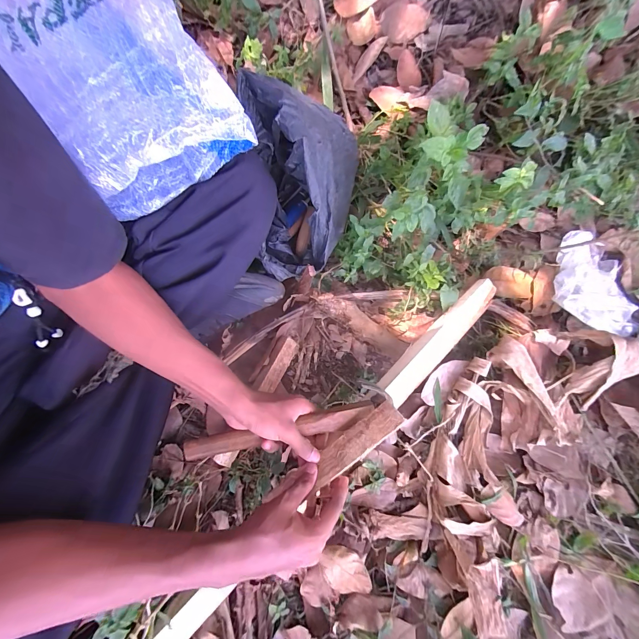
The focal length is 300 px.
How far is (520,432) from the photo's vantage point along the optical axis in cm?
49.9

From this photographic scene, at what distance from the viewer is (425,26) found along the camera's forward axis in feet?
1.945

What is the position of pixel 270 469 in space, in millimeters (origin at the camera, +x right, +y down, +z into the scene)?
(-75, 221, 458)

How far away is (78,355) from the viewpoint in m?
0.379

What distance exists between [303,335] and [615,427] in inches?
21.12

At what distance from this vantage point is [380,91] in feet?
1.881

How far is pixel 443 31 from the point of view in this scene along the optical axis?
1.968 feet

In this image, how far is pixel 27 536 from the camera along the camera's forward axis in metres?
0.256

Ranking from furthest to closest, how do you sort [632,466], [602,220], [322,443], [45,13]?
[602,220] > [632,466] > [322,443] > [45,13]

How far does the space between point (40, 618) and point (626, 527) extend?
0.711 m

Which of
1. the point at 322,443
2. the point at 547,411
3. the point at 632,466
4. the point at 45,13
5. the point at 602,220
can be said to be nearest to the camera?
the point at 45,13

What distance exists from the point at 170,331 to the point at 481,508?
0.481 meters

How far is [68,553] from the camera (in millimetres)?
258

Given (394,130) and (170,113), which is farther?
(394,130)

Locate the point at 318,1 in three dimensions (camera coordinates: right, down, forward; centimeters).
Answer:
(-0.3, -57.8, 53.0)

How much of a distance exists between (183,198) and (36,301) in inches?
9.18

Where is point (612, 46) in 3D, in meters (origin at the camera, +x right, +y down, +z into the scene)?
(0.604, -0.568, 0.636)

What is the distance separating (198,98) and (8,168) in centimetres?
14.5

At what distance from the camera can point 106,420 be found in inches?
14.54

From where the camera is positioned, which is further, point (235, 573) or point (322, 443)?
point (322, 443)

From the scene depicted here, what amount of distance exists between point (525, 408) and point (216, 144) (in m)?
0.564

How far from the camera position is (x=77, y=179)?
10.01 inches

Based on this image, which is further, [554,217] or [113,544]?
[554,217]
